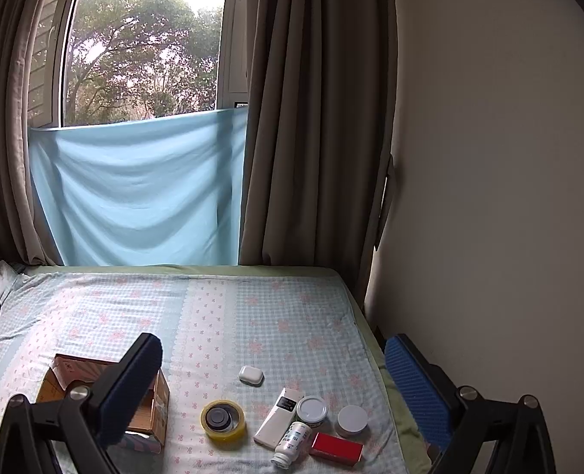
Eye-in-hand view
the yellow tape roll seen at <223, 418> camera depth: 44.1cm
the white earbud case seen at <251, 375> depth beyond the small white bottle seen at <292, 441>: 17.6cm
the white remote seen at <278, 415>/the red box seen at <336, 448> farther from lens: the white remote
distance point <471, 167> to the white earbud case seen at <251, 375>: 76.1cm
